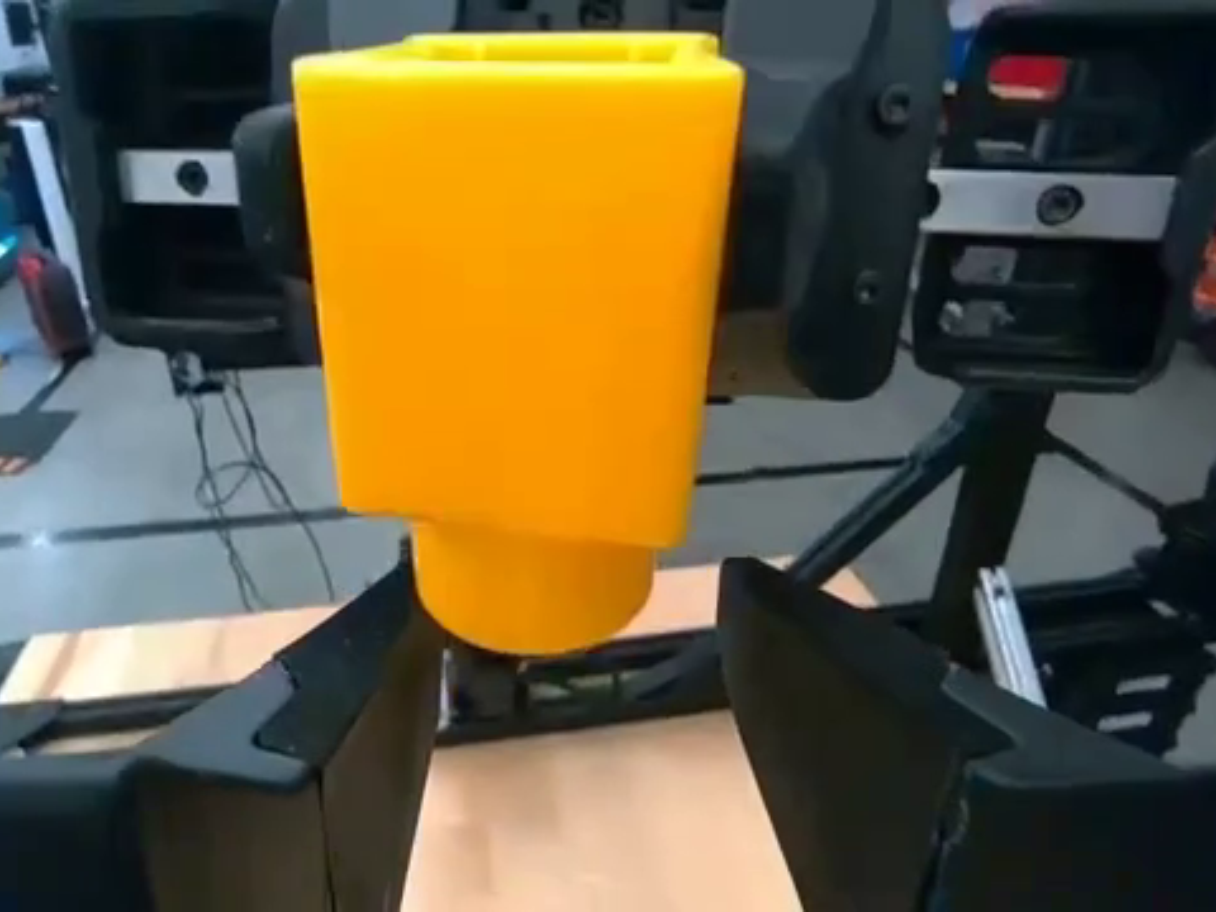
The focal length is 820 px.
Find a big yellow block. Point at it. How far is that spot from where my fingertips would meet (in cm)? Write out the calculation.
Where the fingertips would meet: pixel (587, 608), depth: about 11.0 cm
Big yellow block: pixel (518, 264), depth: about 6.4 cm
Ahead = object depth - fingertip depth = 6.4 - 11.0 = -4.6 cm
Right of the fingertips: about -1.0 cm
Down from the fingertips: about -3.5 cm
Straight-line distance = sqrt(ahead^2 + right^2 + down^2) = sqrt((-4.6)^2 + (-1.0)^2 + (-3.5)^2) = 5.9 cm
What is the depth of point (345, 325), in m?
0.069
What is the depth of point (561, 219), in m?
0.063
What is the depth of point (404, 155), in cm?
6.2
